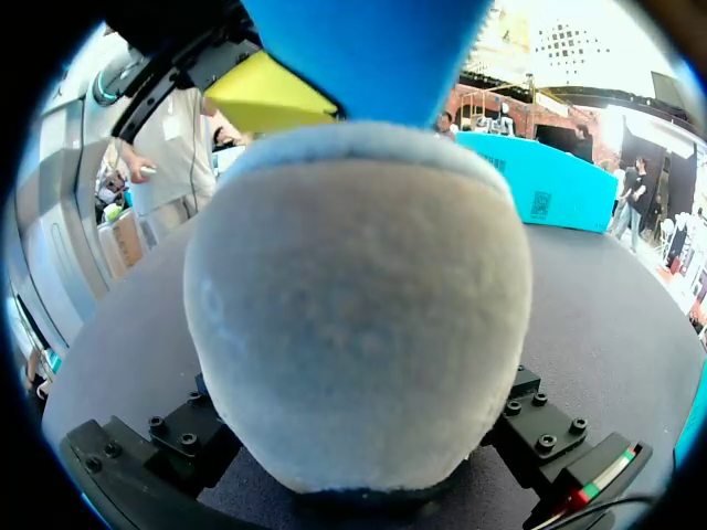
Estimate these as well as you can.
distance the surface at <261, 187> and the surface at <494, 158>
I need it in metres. 0.48m
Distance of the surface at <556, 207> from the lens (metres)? Depth: 0.30m.
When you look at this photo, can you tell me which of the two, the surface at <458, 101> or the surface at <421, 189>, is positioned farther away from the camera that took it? The surface at <458, 101> is the farther one.
